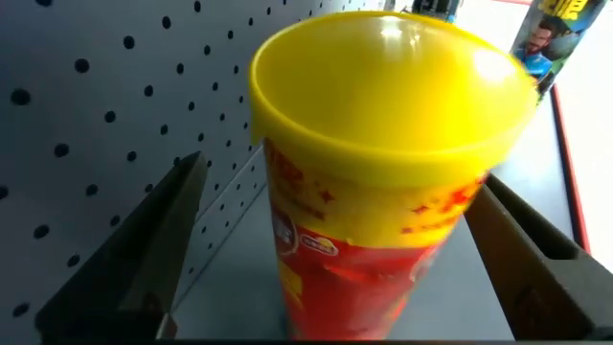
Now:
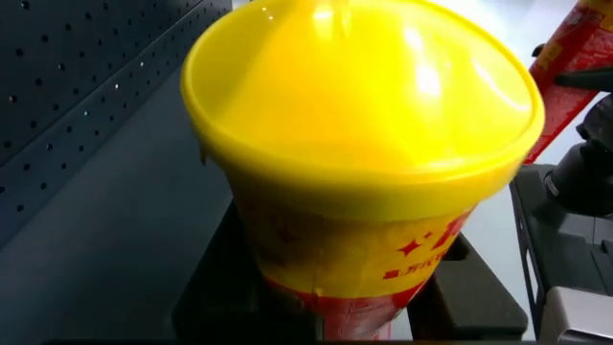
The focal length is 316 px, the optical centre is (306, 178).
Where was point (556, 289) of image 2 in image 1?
out of view
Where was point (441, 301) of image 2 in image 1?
on the gripper
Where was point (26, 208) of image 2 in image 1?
[209, 244]
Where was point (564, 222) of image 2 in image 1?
out of view
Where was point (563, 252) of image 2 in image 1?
out of view
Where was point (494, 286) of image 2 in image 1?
on the gripper
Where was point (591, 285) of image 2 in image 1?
out of view
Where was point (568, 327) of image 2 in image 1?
out of view
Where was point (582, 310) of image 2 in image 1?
out of view
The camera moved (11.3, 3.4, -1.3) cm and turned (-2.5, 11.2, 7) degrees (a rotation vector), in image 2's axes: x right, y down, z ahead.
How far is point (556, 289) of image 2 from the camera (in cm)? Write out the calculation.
In image 1: out of view, so can't triangulate
Estimated depth ≈ 34.5 cm
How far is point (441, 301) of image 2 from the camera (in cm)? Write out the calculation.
In image 1: it moves with the camera, so can't triangulate
Estimated depth ≈ 6.9 cm
